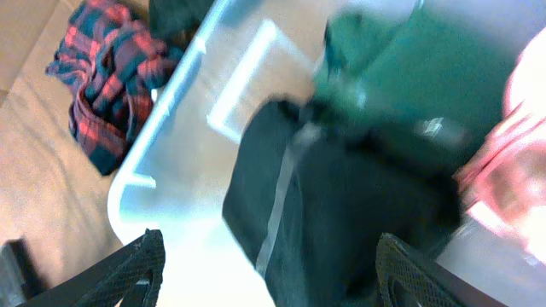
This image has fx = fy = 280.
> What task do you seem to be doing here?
I seem to be sorting or picking up pieces of clothing or cloth.
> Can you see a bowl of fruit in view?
No, there isn't one.
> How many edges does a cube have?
A cube has 12 edges.
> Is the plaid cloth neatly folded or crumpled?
Crumpled
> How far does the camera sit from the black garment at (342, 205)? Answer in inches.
That's 5.6 inches.
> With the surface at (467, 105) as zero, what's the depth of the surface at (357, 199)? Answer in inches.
Something like -1.4 inches.
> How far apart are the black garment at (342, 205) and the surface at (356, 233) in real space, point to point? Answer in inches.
Somewhere around 0.6 inches.
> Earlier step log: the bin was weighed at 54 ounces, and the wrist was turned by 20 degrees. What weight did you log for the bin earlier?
54 ounces
